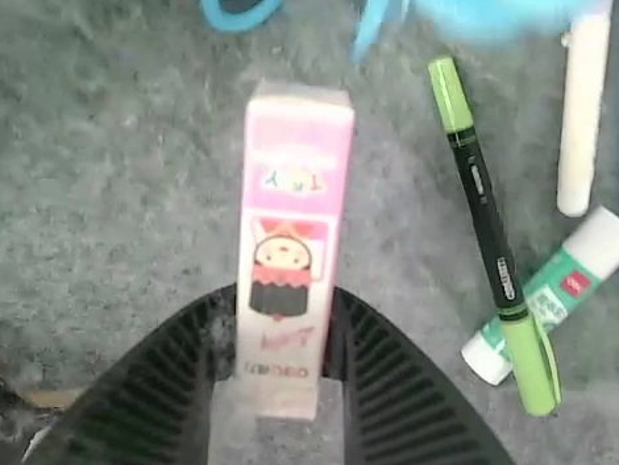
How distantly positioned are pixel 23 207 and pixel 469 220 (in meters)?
0.17

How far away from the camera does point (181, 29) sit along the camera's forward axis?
0.20 meters

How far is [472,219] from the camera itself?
0.725 ft

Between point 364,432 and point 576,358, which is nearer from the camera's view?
point 364,432

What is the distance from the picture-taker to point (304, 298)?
115mm

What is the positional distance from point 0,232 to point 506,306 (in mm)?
194

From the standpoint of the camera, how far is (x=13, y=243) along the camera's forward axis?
23.3cm

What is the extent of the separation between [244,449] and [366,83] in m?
0.17

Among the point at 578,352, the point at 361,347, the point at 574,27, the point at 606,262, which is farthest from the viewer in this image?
the point at 578,352

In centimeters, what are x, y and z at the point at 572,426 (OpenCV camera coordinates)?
(11.8, 8.7, 27.0)

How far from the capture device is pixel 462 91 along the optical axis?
0.21 m

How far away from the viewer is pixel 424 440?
0.09m

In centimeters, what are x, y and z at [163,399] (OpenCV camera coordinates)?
(-2.3, 2.7, 9.6)

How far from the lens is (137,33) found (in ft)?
0.67

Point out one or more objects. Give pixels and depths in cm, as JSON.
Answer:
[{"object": "green marker", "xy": [491, 239], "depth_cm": 21.8}, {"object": "cream pen", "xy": [582, 107], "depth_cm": 20.9}, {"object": "glue stick", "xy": [557, 289], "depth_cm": 22.8}, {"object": "pink eraser box", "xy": [293, 239], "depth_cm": 10.9}]

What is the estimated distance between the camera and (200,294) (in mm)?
243

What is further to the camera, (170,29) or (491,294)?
(491,294)
